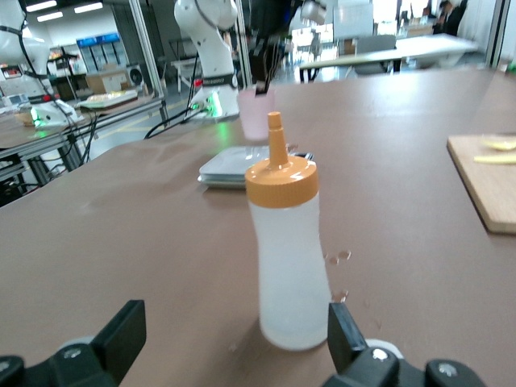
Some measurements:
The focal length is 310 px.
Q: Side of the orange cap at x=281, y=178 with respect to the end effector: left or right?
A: right
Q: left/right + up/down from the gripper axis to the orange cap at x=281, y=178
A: Right by 2.6 cm and up by 6.5 cm.
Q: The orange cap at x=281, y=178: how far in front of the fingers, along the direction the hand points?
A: Approximately 5.4 cm.
